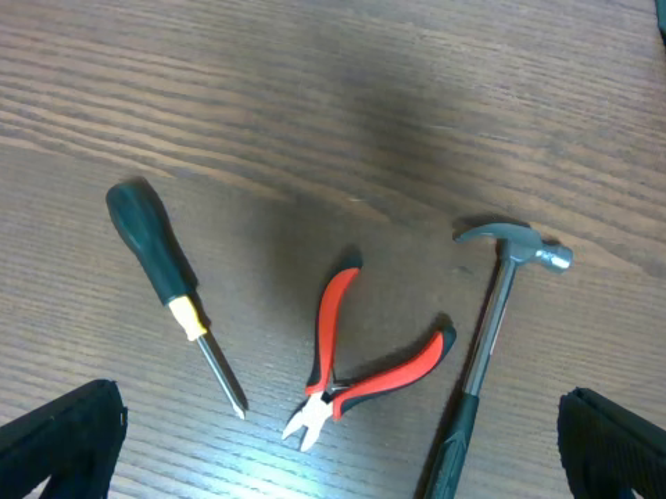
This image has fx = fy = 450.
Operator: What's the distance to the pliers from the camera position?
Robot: 24.7 centimetres
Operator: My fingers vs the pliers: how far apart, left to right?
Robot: Left 0.7 centimetres
